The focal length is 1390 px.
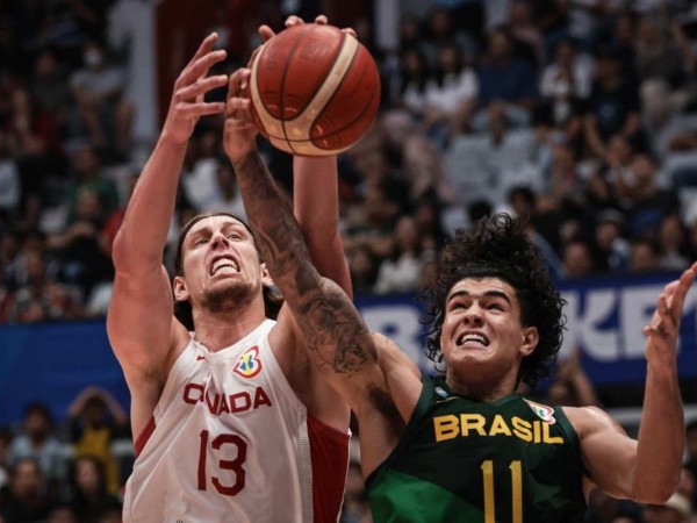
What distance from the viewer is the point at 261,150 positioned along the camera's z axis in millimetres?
13675

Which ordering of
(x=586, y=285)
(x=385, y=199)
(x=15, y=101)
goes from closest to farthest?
(x=586, y=285) < (x=385, y=199) < (x=15, y=101)

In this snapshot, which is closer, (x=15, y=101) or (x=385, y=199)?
(x=385, y=199)

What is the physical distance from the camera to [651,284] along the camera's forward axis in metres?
9.62

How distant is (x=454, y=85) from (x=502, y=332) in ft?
29.9

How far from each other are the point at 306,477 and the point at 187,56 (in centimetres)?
1240

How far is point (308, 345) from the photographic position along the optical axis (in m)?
4.91

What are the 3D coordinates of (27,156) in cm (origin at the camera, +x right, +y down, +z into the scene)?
(-349, -114, 1510)

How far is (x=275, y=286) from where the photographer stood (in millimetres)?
5437

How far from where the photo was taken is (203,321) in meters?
5.42

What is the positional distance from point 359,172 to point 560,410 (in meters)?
8.55

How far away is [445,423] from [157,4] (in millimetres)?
13223

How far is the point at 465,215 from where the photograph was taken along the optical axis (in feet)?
40.4

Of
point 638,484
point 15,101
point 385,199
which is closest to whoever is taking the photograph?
point 638,484

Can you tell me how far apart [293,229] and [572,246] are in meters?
5.70

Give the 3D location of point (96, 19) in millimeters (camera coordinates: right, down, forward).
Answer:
(-3109, -2994, 17177)

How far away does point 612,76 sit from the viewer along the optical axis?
12.7 metres

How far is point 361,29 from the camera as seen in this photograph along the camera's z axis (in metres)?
15.4

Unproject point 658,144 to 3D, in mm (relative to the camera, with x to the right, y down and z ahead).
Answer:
(2772, -1045, 12383)

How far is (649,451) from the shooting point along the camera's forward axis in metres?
4.50

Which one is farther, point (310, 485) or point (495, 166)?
point (495, 166)

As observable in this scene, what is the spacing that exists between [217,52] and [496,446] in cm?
168

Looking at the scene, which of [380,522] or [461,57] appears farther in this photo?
[461,57]
